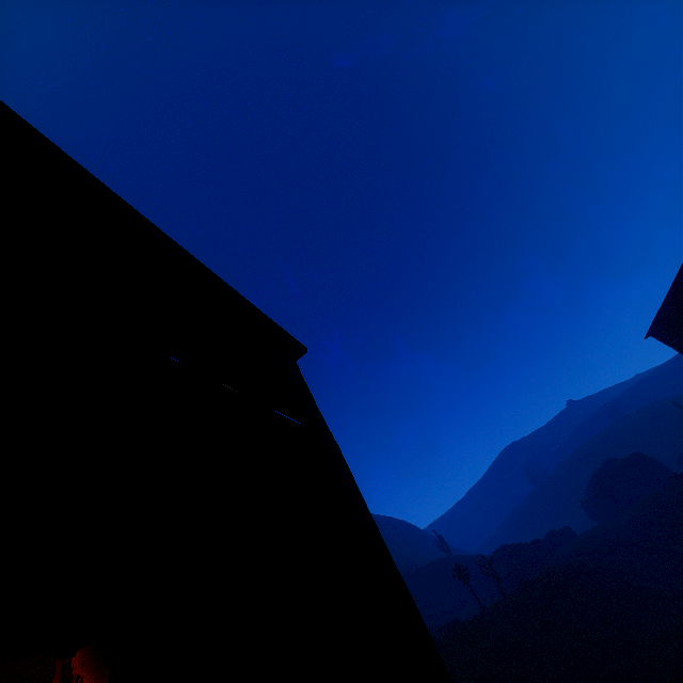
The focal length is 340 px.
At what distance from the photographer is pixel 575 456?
66.2 m

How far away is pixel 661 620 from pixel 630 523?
707 inches

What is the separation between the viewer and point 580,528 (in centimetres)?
5778

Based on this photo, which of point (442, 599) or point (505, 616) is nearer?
point (505, 616)

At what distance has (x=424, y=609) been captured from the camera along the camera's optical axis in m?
41.8

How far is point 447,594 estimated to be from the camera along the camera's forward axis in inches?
1667

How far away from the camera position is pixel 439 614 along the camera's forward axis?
4069cm

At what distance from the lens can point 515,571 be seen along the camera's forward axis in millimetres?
36062

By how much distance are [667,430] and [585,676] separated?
190ft

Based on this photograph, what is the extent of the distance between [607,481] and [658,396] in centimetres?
4972

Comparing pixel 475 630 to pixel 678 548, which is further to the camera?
pixel 678 548

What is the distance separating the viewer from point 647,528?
103ft

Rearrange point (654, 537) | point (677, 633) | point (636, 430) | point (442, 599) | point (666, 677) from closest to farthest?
1. point (666, 677)
2. point (677, 633)
3. point (654, 537)
4. point (442, 599)
5. point (636, 430)

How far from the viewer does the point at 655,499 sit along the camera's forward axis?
3294cm

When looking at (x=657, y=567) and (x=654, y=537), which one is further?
(x=654, y=537)

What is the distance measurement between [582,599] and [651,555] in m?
13.4

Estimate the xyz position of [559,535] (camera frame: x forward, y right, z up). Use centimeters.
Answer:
(4244, 2712, -2407)

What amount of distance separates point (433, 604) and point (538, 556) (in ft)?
47.9

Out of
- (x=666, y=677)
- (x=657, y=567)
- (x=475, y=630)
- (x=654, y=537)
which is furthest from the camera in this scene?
(x=654, y=537)

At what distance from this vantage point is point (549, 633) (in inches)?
747

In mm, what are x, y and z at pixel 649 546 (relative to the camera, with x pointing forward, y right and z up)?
(29797, 26864, -17925)

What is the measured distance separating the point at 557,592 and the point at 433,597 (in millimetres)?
24979

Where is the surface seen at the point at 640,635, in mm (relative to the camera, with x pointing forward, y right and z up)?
(18078, 15847, -15564)
